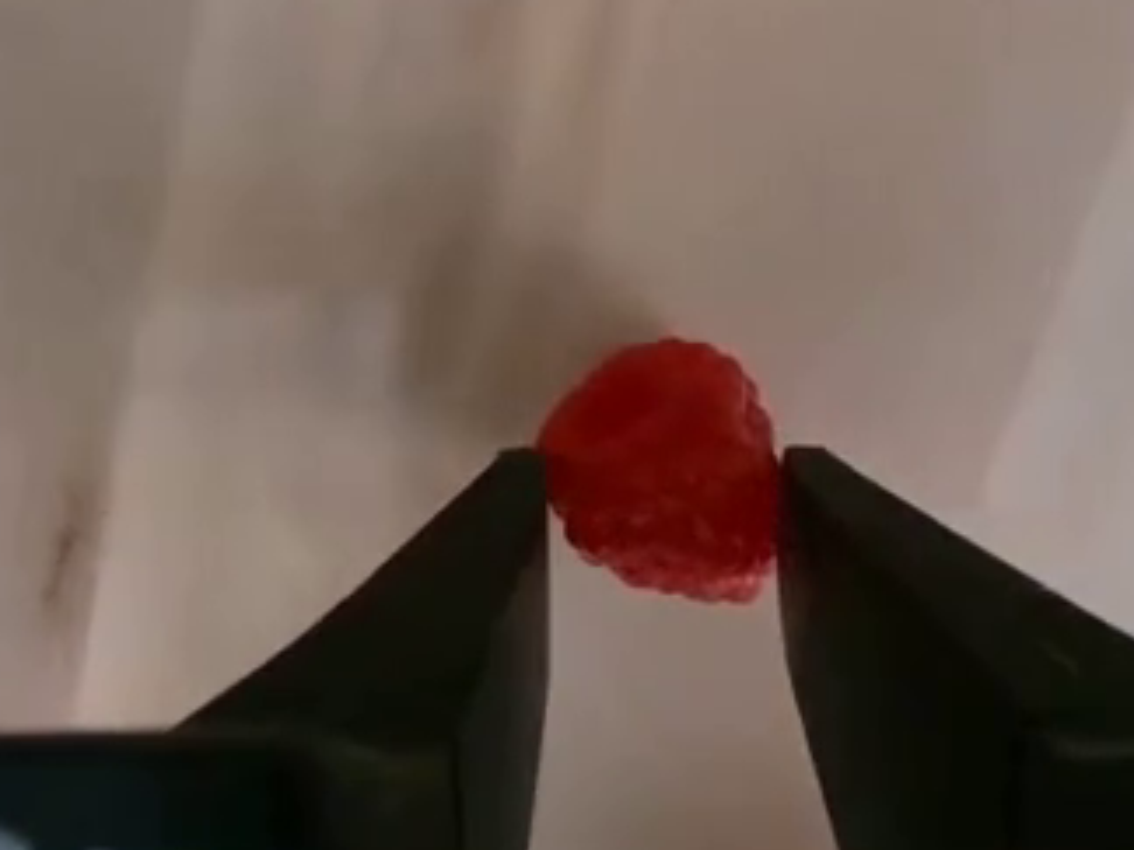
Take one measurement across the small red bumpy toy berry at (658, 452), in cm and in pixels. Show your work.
True size: about 2.4 cm
Endpoints: (658, 341), (658, 589)
Apparent size = 589 - 341 = 248 px
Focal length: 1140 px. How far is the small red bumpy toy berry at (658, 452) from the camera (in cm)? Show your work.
Distance from the camera = focal length * true size / apparent size = 1140 * 2.4 / 248 = 11.0 cm
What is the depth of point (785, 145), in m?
0.114
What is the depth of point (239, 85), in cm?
11.3
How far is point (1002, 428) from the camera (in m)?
0.123
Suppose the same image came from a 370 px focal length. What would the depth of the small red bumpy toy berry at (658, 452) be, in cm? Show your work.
Distance from the camera = focal length * true size / apparent size = 370 * 2.4 / 248 = 3.6 cm
